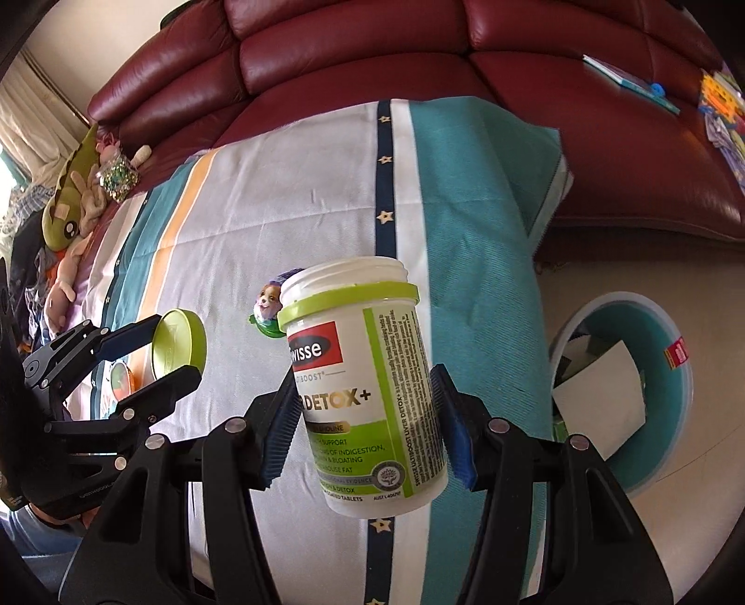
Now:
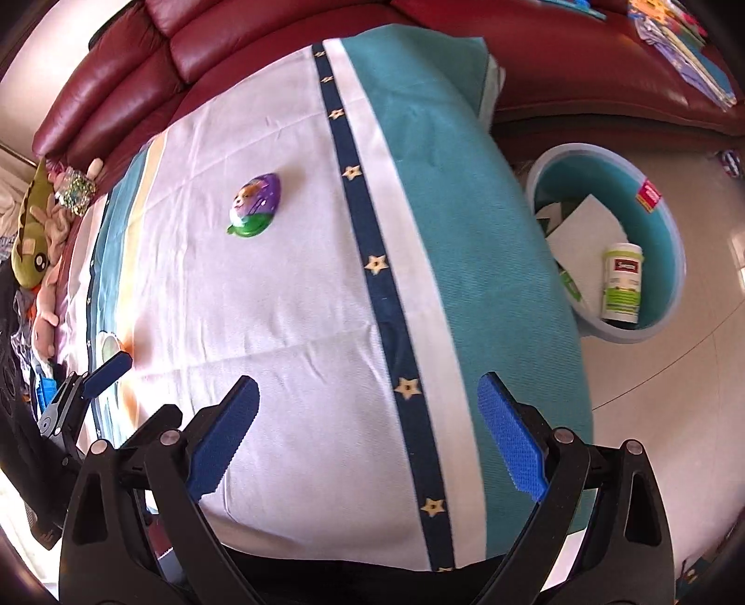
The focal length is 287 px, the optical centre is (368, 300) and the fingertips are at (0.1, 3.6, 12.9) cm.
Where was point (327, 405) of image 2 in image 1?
[310, 514]
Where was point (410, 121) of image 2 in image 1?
[461, 255]
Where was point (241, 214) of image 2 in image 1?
[264, 316]
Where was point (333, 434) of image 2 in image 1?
[310, 536]
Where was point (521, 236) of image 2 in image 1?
[528, 422]
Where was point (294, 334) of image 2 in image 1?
[295, 452]
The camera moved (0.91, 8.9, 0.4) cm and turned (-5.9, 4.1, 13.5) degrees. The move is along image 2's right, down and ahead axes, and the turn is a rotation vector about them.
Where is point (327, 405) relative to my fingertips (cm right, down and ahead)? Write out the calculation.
Match in image 1: (310, 514)
Lens distortion: too large to triangulate
Depth by eye ≈ 19.2 cm
Right of the camera ≈ -2.9 cm
Down from the camera ≈ 7.5 cm
From the fingertips = (right, down, depth) − fingertips = (-2.9, 7.5, 19.2) − (0.1, 3.6, 12.9) = (-3.0, 3.9, 6.3) cm
Between the fingers? no
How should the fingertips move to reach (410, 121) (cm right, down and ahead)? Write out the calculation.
Match in image 1: (461, 255)
Lens distortion: too large to triangulate
Depth by eye ≈ 22.7 cm
Right of the camera ≈ 4.0 cm
Down from the camera ≈ -16.6 cm
From the fingertips = (right, down, depth) − fingertips = (4.0, -16.6, 22.7) − (0.1, 3.6, 12.9) = (3.9, -20.2, 9.8) cm
Between the fingers? no
